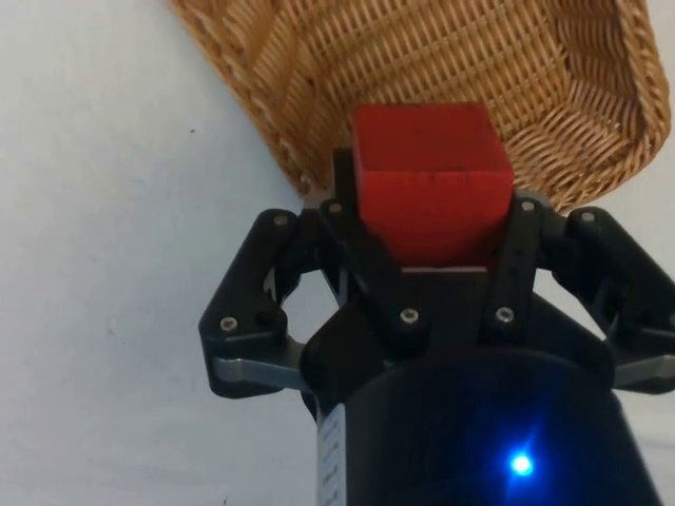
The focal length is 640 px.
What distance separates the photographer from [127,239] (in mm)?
429

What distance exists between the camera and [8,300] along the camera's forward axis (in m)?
0.452

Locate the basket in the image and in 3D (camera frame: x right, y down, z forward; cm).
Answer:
(442, 63), at (5.8, -11.3, 36.3)

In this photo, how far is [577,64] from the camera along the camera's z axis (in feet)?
1.206

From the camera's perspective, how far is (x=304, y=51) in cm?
34.7

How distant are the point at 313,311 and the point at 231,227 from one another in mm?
100

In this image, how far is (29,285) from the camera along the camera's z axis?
1.460 ft

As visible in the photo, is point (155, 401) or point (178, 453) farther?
point (178, 453)

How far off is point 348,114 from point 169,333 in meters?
0.225

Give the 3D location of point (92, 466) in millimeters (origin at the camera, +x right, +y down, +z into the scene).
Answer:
(-222, 181, 581)

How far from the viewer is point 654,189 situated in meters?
0.450

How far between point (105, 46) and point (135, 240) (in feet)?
0.429

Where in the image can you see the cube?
(431,178)

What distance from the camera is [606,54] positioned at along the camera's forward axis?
13.25 inches

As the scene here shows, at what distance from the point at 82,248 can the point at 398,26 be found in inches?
9.76

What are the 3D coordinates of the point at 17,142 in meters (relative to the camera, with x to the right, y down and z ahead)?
(-0.188, -0.071, 0.378)

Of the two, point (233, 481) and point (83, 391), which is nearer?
point (83, 391)

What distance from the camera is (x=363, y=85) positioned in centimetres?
36.4

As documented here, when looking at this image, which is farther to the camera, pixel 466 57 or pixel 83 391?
pixel 83 391
